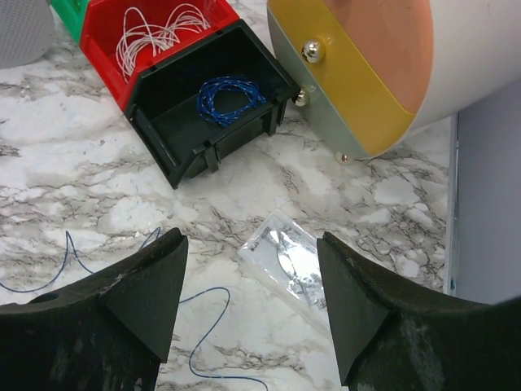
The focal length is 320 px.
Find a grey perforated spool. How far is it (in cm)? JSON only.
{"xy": [26, 19], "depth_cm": 38.1}
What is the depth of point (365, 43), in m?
0.248
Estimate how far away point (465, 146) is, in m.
0.447
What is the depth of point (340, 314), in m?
0.106
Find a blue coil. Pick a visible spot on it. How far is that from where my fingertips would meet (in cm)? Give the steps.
Where the fingertips would meet: at (250, 239), depth ≈ 14.9 cm
Blue coil: at (226, 83), depth ≈ 43.1 cm
Forward = object depth - fingertip depth = 43.1 - 14.9 = 28.2 cm
Right of the fingertips ≈ -4.3 cm
Down from the fingertips ≈ -17.4 cm
Distance = √(forward² + right² + down²) = √(28.2² + (-4.3)² + (-17.4)²) = 33.4 cm
